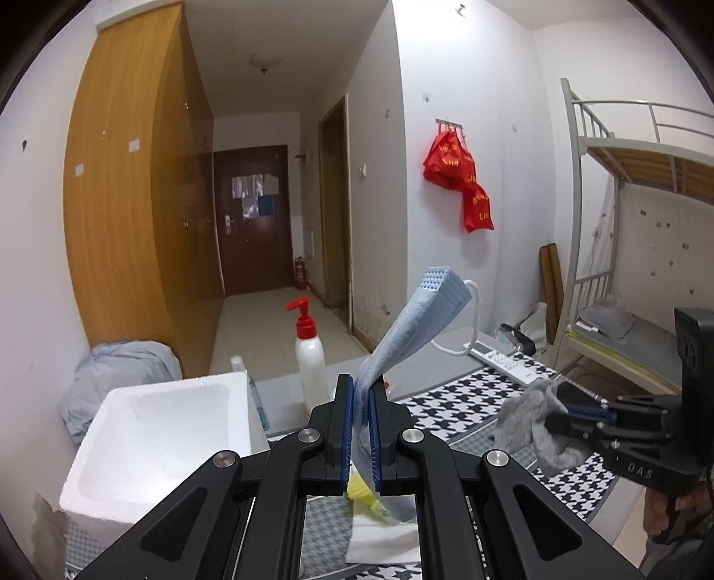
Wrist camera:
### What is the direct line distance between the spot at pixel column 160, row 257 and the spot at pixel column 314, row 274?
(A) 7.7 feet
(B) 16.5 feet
(A)

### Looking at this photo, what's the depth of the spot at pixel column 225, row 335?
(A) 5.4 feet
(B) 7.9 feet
(B)

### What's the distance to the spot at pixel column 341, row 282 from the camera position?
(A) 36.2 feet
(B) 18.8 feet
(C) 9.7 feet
(C)

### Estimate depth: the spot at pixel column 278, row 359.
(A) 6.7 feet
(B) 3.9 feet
(A)

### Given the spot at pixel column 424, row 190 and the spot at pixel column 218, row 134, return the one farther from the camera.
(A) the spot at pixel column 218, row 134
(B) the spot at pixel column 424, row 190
(A)

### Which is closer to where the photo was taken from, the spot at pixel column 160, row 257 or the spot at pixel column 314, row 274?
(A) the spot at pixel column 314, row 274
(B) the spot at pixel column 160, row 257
(B)

